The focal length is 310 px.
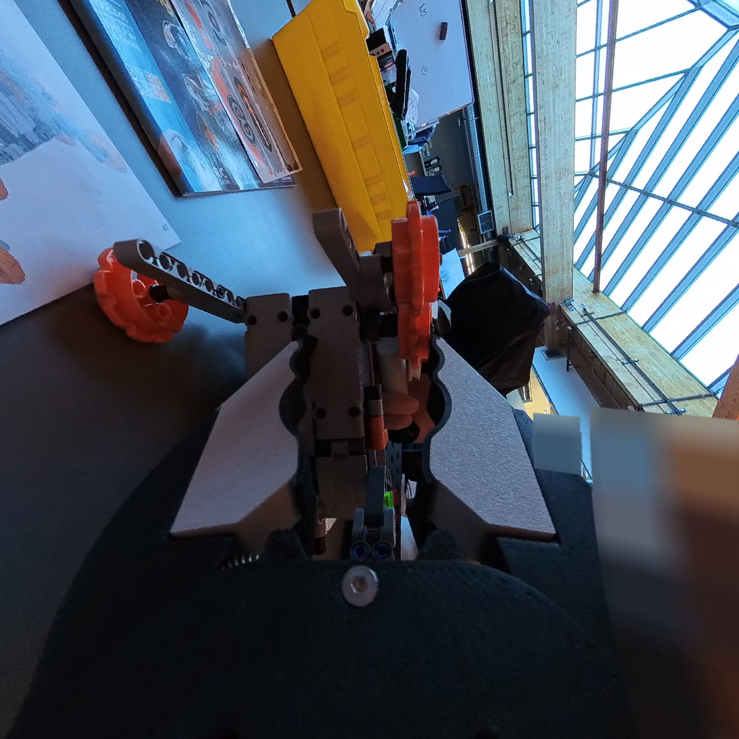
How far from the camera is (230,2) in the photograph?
0.948 feet

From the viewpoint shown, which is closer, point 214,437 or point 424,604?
point 424,604

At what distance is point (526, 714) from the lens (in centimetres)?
3.8

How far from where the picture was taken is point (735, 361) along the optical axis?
275.7 cm

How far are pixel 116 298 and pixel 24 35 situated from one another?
10.6 centimetres

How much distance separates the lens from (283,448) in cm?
8.0

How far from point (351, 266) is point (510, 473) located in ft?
0.300

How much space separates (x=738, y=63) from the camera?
14.045ft

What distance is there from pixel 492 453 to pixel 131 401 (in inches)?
5.27

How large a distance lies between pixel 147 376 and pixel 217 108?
0.212 m

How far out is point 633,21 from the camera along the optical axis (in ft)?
15.549

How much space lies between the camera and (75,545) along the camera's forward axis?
0.320 ft

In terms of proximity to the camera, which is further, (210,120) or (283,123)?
(283,123)

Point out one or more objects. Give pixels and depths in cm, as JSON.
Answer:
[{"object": "worktop", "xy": [80, 420], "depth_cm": 10.6}]

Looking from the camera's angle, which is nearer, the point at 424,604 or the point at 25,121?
the point at 424,604

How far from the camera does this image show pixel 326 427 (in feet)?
0.477

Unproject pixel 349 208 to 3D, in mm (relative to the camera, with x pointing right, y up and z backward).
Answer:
(-29, 237, -456)

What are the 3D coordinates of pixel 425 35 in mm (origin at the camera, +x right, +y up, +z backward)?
(497, 2942, -2735)
